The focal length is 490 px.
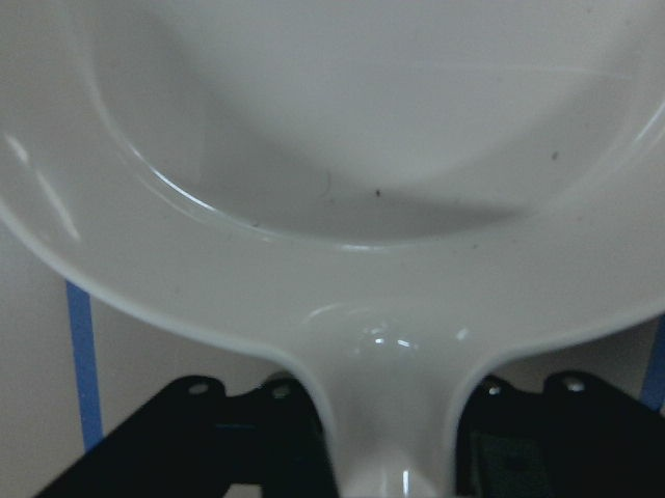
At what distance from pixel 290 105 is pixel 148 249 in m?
0.064

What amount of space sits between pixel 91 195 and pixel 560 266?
142 millimetres

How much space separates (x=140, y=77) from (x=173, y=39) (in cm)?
1.6

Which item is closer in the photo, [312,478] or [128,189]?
[312,478]

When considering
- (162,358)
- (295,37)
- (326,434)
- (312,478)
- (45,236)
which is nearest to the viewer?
(312,478)

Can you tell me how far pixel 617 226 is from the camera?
0.145 metres

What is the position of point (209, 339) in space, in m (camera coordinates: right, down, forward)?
(-0.035, 0.025, 0.129)

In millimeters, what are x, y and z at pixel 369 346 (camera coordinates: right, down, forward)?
(8, 26, 129)

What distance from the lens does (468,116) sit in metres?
0.157

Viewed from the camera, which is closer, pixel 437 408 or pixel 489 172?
pixel 437 408

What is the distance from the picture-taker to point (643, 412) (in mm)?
96

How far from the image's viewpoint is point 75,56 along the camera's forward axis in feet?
0.490

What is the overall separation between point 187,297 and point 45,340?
0.111 m

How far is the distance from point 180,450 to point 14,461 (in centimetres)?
18.6

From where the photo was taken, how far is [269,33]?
0.153 m

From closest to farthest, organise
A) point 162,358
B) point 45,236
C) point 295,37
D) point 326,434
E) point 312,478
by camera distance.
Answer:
point 312,478, point 326,434, point 45,236, point 295,37, point 162,358

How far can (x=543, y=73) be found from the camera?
153 millimetres

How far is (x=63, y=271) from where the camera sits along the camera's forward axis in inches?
5.15

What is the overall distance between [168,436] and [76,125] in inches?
4.12

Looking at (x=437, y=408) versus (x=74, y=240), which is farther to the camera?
(x=74, y=240)

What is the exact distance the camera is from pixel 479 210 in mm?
161

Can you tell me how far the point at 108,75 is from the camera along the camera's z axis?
0.154 meters

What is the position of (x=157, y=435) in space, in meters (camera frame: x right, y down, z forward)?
(-0.035, 0.036, 0.094)
